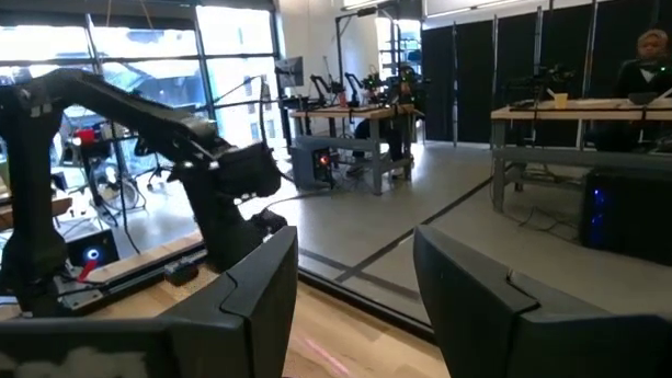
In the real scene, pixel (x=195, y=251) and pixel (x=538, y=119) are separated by 8.7 ft, point to point.
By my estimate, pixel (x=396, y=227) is 9.5 ft from the camera.
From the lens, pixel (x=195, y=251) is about 2.7 ft away.
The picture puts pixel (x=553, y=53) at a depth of 13.4 ft.
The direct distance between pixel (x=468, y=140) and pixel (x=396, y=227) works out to 8.7 ft.
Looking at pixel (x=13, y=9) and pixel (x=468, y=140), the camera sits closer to pixel (x=13, y=9).
